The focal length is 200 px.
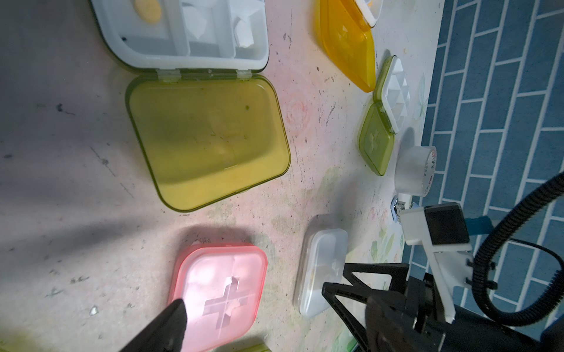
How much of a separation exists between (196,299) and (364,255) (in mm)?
315

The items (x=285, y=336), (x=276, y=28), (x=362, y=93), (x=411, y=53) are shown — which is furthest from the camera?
(x=411, y=53)

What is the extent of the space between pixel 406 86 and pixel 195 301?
372mm

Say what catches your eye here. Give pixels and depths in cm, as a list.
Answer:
- shut pink pillbox (218, 292): 14.0 cm

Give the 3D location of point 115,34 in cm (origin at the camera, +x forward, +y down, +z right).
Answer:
(8.8, -6.5, -7.1)

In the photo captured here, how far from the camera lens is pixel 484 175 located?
44.5cm

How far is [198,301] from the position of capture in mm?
132

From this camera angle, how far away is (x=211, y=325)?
0.469 ft

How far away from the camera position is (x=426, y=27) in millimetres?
368

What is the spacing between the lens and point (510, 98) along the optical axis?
40.5 centimetres

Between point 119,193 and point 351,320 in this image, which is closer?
point 119,193

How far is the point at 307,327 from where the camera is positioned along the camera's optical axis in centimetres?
26.8

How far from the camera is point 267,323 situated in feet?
0.694

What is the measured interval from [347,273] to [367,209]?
11.5 cm

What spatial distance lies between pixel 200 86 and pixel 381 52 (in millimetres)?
273

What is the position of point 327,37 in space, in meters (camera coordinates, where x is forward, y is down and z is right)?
(0.172, -0.123, 0.045)

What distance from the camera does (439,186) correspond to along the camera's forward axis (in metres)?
0.509

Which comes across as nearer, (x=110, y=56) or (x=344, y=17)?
(x=110, y=56)
